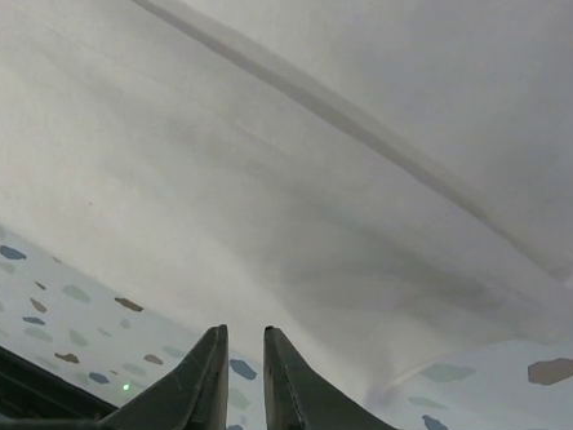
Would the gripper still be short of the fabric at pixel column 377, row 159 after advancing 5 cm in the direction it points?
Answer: no
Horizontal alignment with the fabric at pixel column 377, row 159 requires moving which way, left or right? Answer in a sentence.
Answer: With respect to the fingers, the fabric at pixel column 377, row 159 is located on the right.
